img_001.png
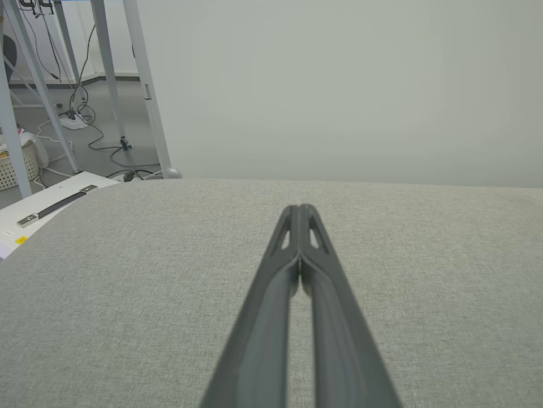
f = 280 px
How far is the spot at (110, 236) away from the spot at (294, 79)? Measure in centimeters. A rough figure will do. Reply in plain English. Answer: Around 42 centimetres, point to point.
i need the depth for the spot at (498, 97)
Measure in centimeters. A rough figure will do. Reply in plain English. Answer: The camera is 50 centimetres from the spot at (498, 97).
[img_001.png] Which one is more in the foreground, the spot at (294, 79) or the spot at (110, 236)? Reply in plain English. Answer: The spot at (110, 236).
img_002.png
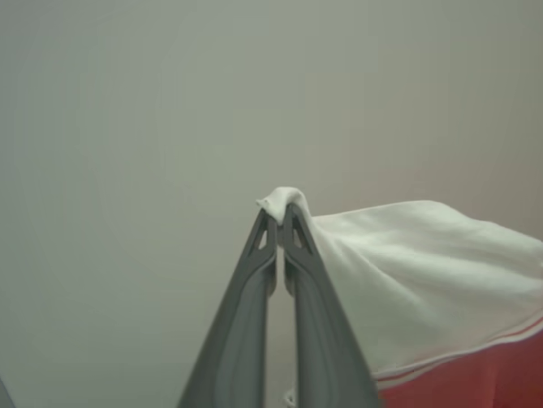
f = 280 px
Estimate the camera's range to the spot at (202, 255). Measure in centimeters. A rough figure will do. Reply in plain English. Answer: The camera is 24 centimetres from the spot at (202, 255).
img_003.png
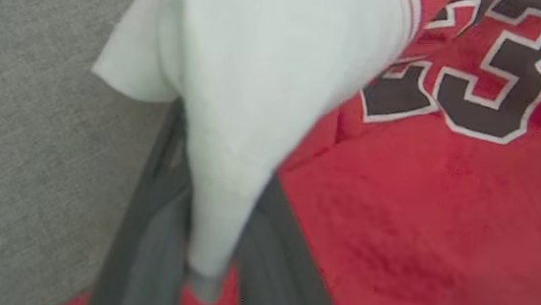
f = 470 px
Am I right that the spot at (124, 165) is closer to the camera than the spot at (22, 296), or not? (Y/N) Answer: N
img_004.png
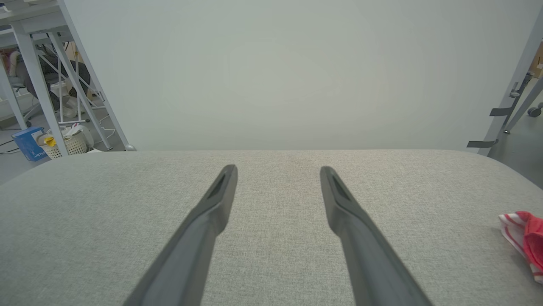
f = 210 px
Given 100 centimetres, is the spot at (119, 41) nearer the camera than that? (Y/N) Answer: Y
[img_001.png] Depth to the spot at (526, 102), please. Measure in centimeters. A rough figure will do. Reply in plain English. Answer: It's about 49 centimetres away.
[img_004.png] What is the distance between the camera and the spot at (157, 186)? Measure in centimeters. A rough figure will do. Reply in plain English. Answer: About 33 centimetres.
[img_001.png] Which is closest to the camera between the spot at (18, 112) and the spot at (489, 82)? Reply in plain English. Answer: The spot at (489, 82) is nearer.
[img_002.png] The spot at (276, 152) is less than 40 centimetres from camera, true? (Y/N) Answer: Y
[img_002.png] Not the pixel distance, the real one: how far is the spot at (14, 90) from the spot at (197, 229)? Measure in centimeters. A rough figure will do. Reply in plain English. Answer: My estimate is 17 centimetres.
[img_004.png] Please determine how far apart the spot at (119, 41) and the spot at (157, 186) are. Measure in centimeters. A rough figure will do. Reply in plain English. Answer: Roughly 49 centimetres.
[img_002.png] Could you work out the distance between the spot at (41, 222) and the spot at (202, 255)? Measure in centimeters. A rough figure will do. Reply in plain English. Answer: Around 13 centimetres.
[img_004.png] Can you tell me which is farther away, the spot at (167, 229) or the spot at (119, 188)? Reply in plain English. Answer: The farther one is the spot at (119, 188).
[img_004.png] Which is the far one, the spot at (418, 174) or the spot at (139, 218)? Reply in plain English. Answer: The spot at (418, 174) is the more distant one.
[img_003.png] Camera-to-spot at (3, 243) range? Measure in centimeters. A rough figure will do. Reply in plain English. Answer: About 14 centimetres from the camera.
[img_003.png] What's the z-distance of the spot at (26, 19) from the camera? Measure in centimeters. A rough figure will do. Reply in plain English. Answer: I'd say 16 centimetres.
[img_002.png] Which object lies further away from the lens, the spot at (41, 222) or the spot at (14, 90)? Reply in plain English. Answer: The spot at (41, 222) is further.
